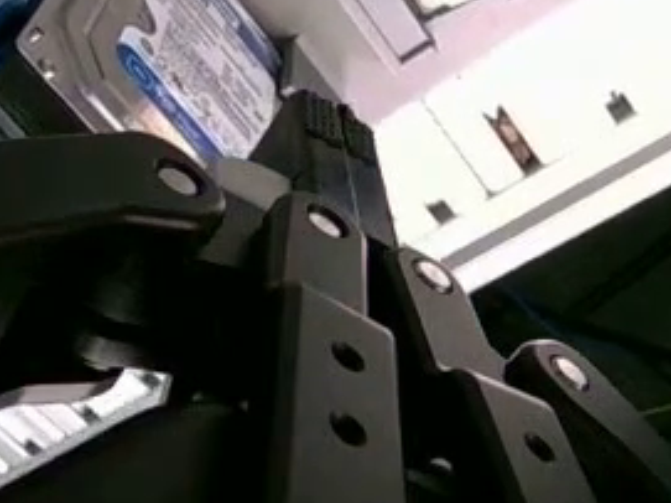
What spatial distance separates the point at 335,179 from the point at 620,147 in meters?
0.276

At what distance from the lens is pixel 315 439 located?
0.269 ft

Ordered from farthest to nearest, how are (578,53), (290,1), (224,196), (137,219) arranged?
1. (578,53)
2. (290,1)
3. (224,196)
4. (137,219)

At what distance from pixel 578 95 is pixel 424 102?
5.8cm

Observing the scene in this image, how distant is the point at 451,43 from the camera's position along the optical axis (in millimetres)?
358

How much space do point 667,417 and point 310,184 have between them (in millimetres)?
1551

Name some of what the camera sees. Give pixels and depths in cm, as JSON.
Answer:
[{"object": "disk", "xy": [177, 38], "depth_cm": 27.5}]

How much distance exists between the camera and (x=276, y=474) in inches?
3.02

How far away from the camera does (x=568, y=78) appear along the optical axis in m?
0.377

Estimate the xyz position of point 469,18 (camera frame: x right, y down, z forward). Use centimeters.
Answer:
(4.7, -8.3, 35.2)

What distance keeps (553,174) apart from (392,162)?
0.213ft

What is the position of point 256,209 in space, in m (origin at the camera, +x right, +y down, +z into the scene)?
(-0.010, -0.006, 0.127)

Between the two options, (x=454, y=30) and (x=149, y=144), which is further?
(x=454, y=30)

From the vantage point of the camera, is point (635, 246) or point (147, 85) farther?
point (635, 246)

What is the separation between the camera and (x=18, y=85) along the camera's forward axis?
204 millimetres

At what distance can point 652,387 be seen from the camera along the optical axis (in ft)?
5.047

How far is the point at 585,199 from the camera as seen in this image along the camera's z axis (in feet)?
1.335

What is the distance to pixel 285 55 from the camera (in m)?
0.349
